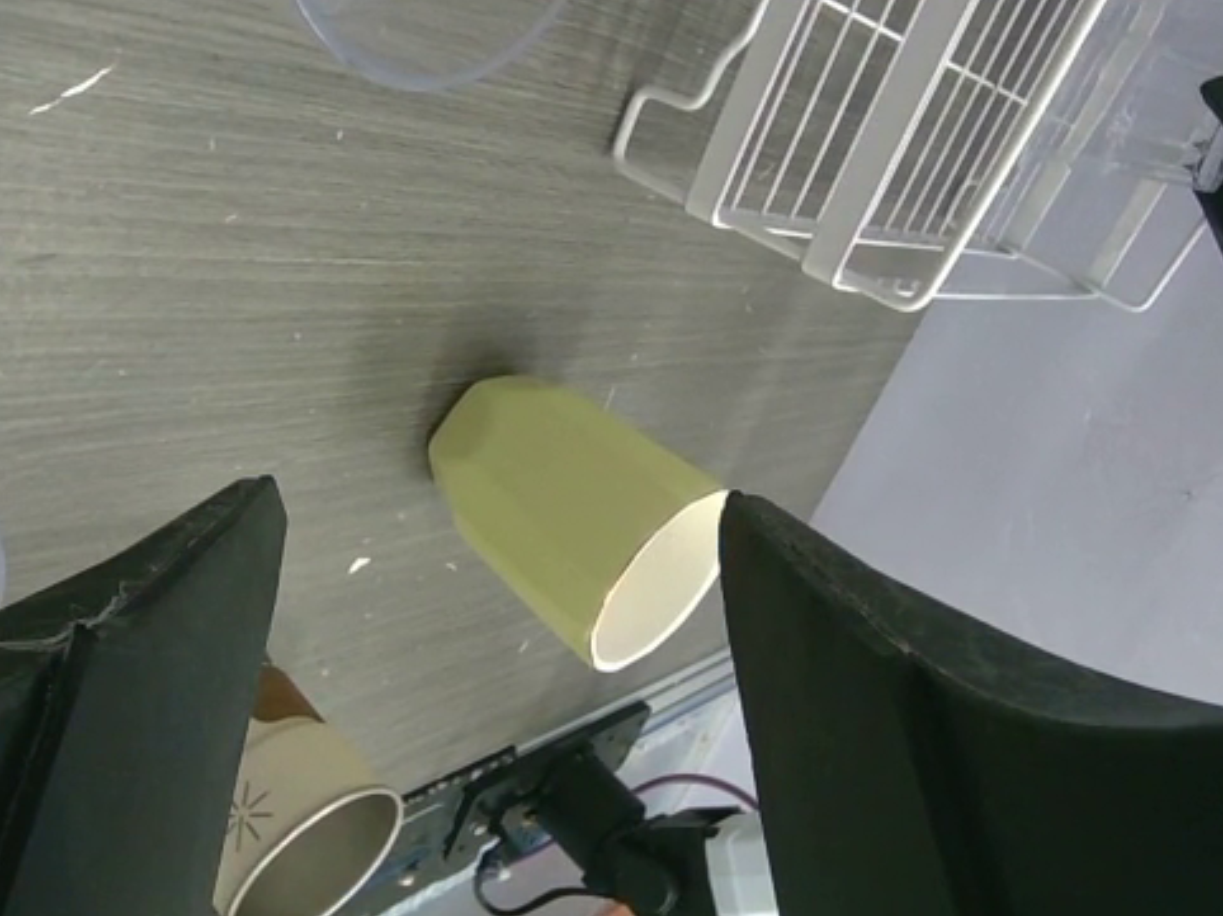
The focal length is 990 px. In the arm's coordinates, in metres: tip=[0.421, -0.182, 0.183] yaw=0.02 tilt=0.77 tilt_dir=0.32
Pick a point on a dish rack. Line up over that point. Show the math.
Dish rack: pixel (937, 52)
Going straight down, the gripper lands at: (45, 143)
Offset right in the picture ≈ 0.235 m
Offset up in the picture ≈ -0.002 m
Picture right, in the arm's axes = (cos(yaw), sin(yaw)) = (cos(0.02), sin(0.02)) = (1.000, 0.020)
Picture up, in the arm's axes = (-sin(yaw), cos(yaw)) = (-0.020, 1.000)
Move = offset right · picture right + offset up · picture up = 0.235 · (1.000, 0.020) + (-0.002) · (-0.020, 1.000) = (0.235, 0.003) m
Goal = tip + move = (0.421, -0.182) + (0.235, 0.003) = (0.656, -0.179) m
Length of the move = √(0.235² + 0.003²) = 0.235 m
Lined up before the move (within 0.02 m)? 0.235 ≥ 0.02, so no
